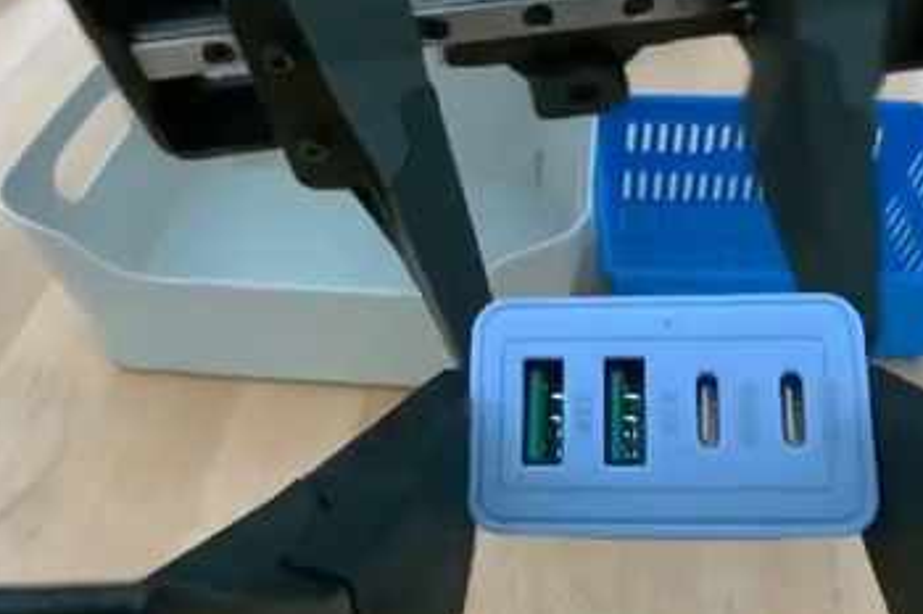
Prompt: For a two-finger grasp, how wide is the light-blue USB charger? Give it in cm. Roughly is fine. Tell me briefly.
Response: Around 3 cm across.

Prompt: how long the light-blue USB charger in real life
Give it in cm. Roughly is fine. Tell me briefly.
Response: It comes to about 4 cm.

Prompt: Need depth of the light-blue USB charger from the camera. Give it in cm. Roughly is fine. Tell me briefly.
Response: Roughly 9 cm from the viewpoint.

